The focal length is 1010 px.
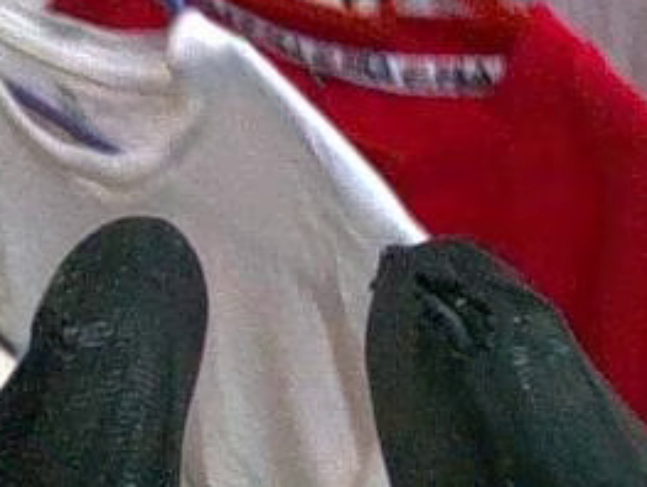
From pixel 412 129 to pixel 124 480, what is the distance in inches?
10.72

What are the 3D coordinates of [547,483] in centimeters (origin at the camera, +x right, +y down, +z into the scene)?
(1.4, 1.5, 6.6)

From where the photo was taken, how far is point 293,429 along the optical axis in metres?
0.320

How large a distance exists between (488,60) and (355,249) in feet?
0.275

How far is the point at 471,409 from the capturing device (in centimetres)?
7.3

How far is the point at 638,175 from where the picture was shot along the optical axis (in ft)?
0.950

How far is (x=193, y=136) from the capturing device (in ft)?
0.975

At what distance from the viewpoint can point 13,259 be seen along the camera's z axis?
38.1 cm

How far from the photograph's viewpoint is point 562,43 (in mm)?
295

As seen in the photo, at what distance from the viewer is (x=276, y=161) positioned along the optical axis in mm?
277

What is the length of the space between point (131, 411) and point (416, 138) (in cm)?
26.6

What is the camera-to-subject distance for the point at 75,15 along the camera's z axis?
35.1 cm

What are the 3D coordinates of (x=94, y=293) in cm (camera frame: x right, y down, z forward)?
(-1.8, 0.4, 7.9)

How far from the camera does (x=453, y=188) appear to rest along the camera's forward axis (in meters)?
0.326

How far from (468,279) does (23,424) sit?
0.123 ft

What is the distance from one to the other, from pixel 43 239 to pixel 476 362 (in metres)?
0.313

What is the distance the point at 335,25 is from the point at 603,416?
0.280m

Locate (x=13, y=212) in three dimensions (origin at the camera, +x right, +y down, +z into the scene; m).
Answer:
(-0.118, -0.012, 0.374)
